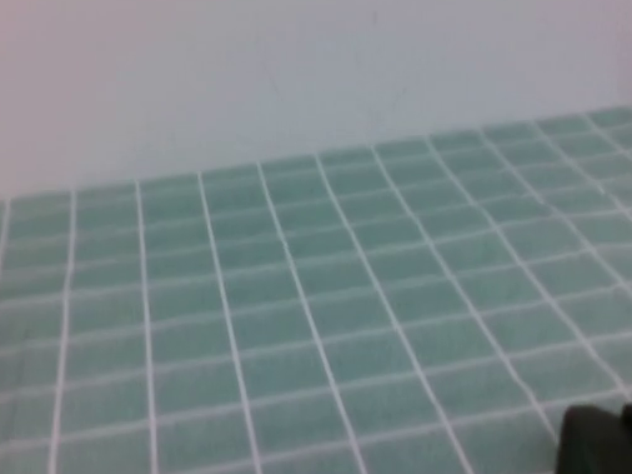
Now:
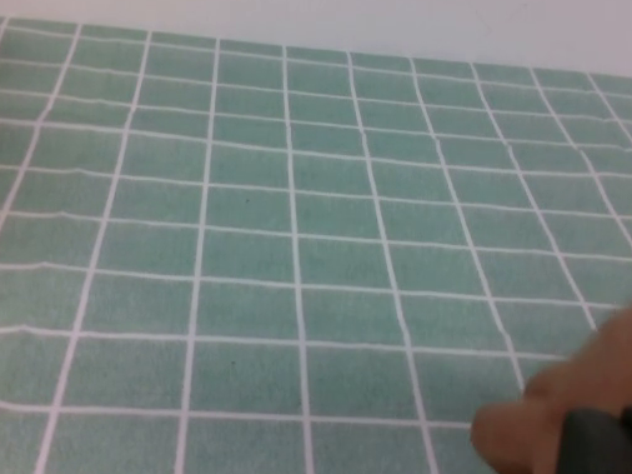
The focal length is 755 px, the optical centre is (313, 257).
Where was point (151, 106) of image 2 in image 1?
[86, 264]
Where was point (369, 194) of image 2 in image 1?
[297, 298]
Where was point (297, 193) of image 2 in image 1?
[234, 313]
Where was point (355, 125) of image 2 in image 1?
[275, 234]
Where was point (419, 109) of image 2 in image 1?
[331, 203]
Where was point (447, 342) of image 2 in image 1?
[388, 424]
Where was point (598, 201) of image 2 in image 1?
[504, 253]
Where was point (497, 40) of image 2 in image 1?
[389, 121]
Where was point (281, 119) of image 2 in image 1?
[207, 245]
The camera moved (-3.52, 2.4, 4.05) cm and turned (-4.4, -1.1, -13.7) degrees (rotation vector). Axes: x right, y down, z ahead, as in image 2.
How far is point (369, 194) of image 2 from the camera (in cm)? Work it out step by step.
Match in image 1: (297, 298)
Lens distortion: small
Corrected for the turn = (297, 298) rotated by (4.4, 1.1, 13.7) degrees = (309, 237)
Parallax in x = 309 - 369 = -60 px
Pixels from centre = 309 - 313 = -4 px
Depth = (focal length * move right - pixels from centre * move ahead) / parallax = (755 * (-3.52) - (-4) * 4.05) / (-60) = (-2657.6 - (-16.2)) / (-60) = -2641.4 / (-60) = 44.0 cm
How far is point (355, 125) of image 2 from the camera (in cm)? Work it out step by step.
Match in image 1: (275, 234)
Lens distortion: small
Corrected for the turn = (275, 234) rotated by (4.4, 1.1, 13.7) degrees = (303, 170)
Parallax in x = 303 - 355 = -52 px
Pixels from centre = 303 - 313 = -10 px
Depth = (focal length * move right - pixels from centre * move ahead) / parallax = (755 * (-3.52) - (-10) * 4.05) / (-52) = (-2657.6 - (-40.5)) / (-52) = -2617.1 / (-52) = 50.3 cm
